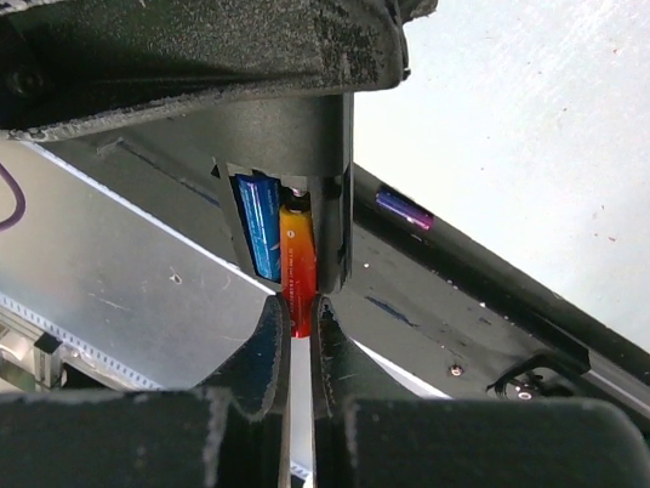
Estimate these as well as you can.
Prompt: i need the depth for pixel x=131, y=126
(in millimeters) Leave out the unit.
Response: 350

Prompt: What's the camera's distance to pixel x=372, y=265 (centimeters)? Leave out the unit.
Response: 36.5

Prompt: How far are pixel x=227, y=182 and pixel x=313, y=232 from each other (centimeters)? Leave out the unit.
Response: 2.7

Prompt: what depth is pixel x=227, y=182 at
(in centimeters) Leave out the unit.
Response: 12.2

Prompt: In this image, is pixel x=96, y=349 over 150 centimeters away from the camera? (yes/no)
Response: No

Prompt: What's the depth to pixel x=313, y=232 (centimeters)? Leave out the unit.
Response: 13.0

